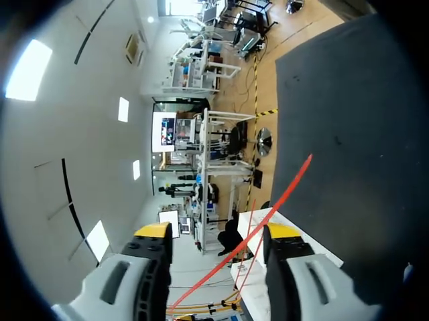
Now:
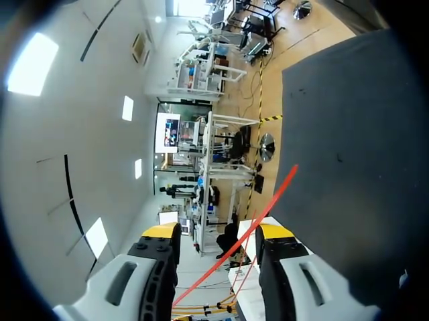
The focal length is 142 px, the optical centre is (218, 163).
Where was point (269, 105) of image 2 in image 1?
[264, 100]
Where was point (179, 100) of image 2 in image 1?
[174, 99]
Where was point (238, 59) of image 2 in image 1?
[232, 55]
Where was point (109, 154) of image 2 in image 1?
[107, 156]
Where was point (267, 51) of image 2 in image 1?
[260, 46]
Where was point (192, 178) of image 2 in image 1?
[191, 177]
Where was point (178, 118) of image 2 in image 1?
[174, 116]
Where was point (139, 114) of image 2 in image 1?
[135, 115]
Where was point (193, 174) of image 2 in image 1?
[191, 172]
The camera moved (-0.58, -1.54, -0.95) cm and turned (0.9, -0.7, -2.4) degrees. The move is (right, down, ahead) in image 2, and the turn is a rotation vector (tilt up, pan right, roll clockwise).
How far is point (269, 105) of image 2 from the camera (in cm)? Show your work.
Match in image 1: (264, 100)
Lens distortion: too large to triangulate
Depth ≈ 170.0 cm
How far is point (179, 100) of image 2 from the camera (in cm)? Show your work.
Match in image 1: (174, 99)
Lens distortion: too large to triangulate
Depth ≈ 530.4 cm
